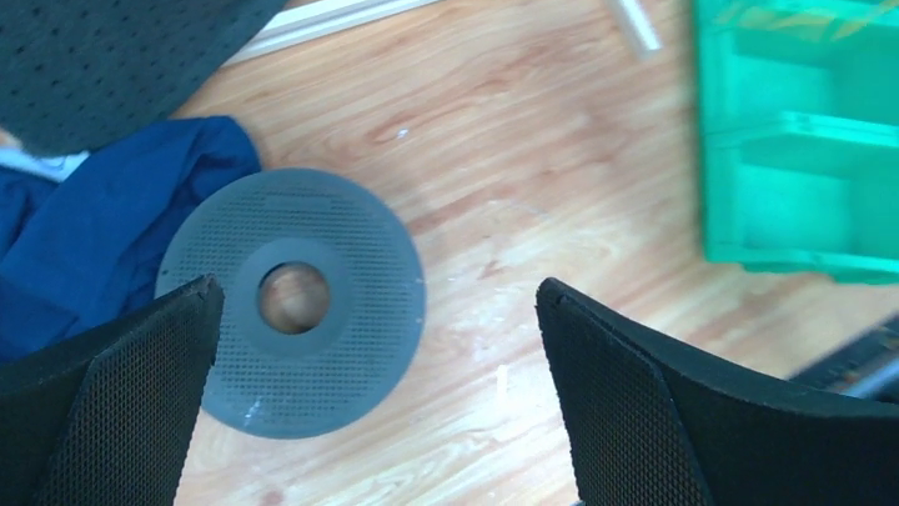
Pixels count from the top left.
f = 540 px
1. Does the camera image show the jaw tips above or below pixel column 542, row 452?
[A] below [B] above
B
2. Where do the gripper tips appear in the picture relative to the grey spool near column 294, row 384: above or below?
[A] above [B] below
A
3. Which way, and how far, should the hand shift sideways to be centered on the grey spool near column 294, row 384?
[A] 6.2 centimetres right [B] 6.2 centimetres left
B
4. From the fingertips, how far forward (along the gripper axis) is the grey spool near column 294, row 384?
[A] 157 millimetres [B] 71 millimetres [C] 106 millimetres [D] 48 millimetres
B
